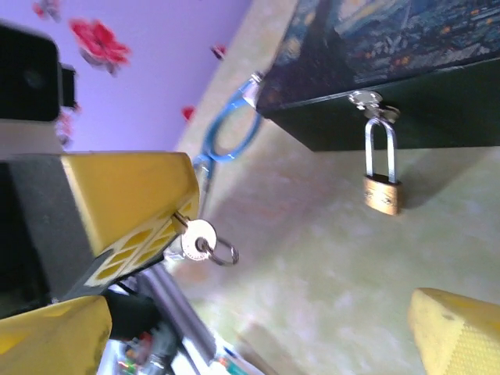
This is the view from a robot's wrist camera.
Give the padlock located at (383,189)'s coordinates in the camera frame, in centimeters, with axes x right, y down, z forward.
9.7, 0.1, 22.5
Please provide the x, y, z coordinates, in centimeters, of the small key in a frame centered at the closed fingertips of the gripper and aligned with the camera (x right, y down, z forward).
-2.2, -2.0, 2.1
